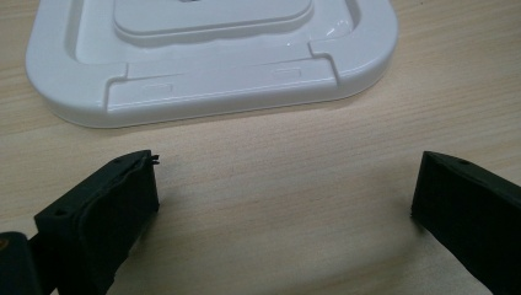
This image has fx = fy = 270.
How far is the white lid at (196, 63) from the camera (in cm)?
11.9
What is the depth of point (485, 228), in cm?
6.5
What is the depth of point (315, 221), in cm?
9.7
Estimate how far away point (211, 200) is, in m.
0.101
